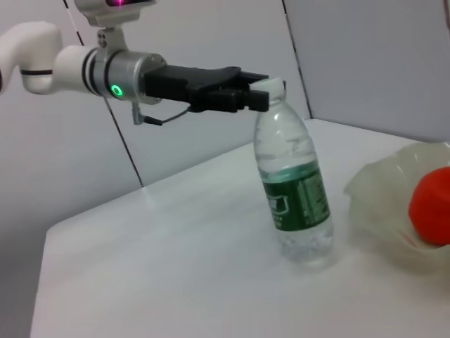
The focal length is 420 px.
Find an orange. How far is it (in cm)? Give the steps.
Pixel: (431, 205)
Opposite edges: (429, 173), (429, 243)
Apparent size = 243 - 173 = 70 px
Actual size ≈ 6.8 cm
Depth = focal length × actual size / apparent size = 420 × 6.8 / 70 = 40.8 cm
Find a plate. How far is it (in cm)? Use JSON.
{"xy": [386, 190], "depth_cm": 48.5}
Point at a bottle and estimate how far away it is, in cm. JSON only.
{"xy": [294, 190], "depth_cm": 41.9}
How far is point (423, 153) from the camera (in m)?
0.503
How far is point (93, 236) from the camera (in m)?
0.712
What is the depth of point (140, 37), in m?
0.816
